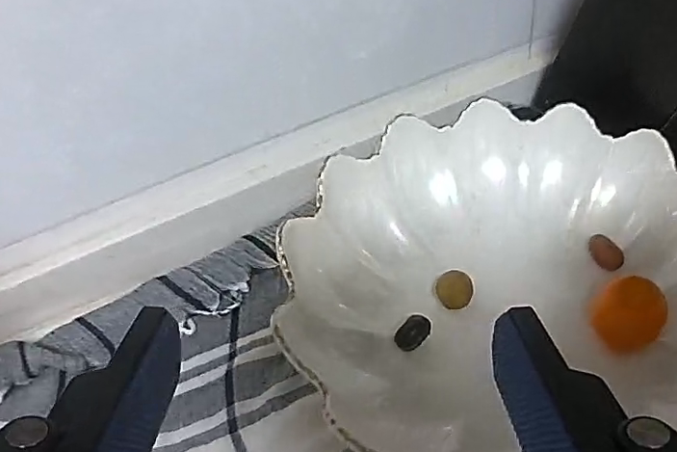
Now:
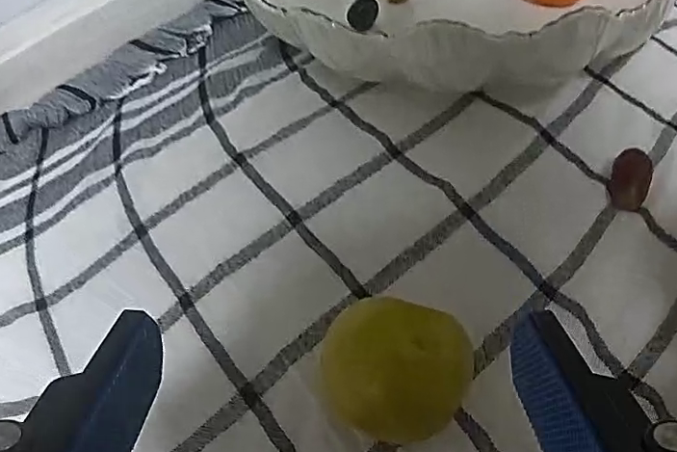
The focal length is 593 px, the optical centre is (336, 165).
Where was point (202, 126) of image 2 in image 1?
[224, 436]
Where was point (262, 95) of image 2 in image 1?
[288, 414]
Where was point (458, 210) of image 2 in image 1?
out of view
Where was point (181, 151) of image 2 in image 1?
out of view
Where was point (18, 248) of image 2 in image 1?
out of view
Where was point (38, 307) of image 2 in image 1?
out of view
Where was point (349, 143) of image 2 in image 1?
out of view
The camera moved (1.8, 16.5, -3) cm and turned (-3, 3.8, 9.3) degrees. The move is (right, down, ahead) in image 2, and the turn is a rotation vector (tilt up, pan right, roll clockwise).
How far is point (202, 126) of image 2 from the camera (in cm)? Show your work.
In image 1: (224, 436)
Lens distortion: too large to triangulate
Depth ≈ 33.1 cm
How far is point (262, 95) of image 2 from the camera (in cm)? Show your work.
In image 1: (288, 414)
Lens distortion: too large to triangulate
Depth ≈ 34.2 cm
